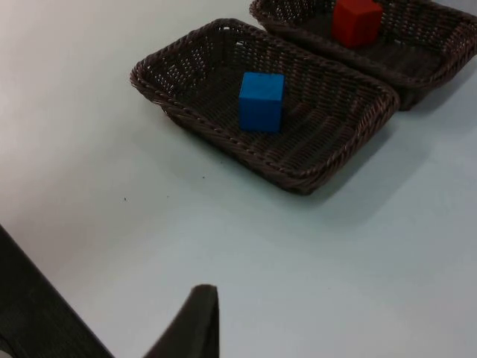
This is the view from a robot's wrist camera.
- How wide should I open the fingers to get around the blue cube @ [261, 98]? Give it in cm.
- 5 centimeters
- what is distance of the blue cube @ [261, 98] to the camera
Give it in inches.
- 21 inches
